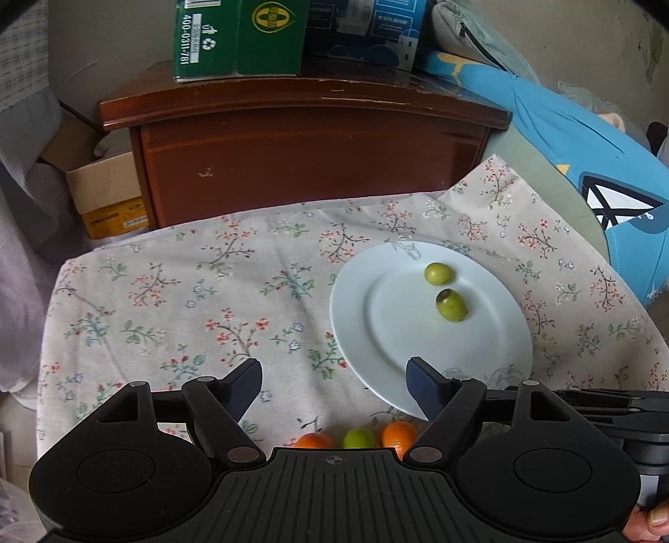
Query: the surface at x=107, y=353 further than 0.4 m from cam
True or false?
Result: false
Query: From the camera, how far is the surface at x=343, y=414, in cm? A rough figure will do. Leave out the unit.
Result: 22
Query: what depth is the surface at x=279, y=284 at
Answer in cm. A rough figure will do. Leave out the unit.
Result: 29
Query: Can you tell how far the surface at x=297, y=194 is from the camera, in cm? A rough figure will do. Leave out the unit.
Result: 35
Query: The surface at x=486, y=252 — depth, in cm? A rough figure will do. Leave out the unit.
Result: 36
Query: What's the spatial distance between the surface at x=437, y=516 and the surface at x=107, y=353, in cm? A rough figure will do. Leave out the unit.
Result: 27
